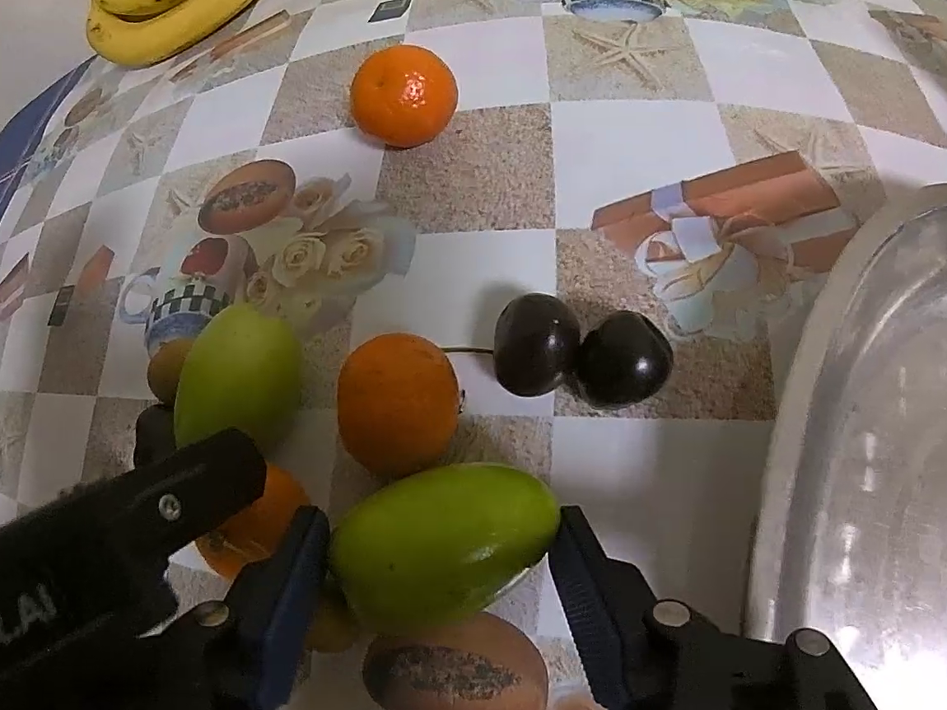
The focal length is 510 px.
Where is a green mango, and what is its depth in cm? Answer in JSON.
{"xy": [434, 544], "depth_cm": 10.2}
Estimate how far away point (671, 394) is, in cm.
13.2
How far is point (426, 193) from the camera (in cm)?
17.4
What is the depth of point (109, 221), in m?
0.235
